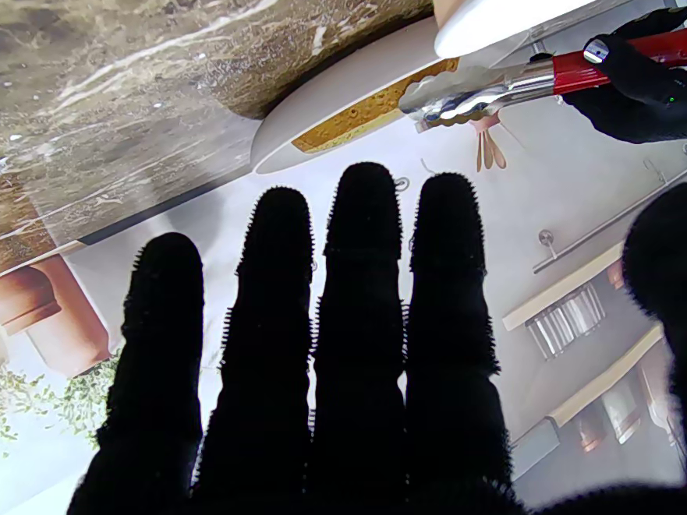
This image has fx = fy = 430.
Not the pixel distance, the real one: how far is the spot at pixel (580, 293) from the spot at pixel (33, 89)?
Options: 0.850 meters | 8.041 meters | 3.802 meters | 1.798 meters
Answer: 0.850 meters
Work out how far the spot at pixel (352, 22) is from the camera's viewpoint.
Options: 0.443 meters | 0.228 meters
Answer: 0.228 meters
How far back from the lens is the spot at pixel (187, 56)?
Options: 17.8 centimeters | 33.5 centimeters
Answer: 17.8 centimeters
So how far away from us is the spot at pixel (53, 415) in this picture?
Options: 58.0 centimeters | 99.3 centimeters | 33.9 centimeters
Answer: 58.0 centimeters
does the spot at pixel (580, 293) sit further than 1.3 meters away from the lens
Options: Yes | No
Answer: No
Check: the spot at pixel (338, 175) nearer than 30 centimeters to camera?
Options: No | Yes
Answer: No
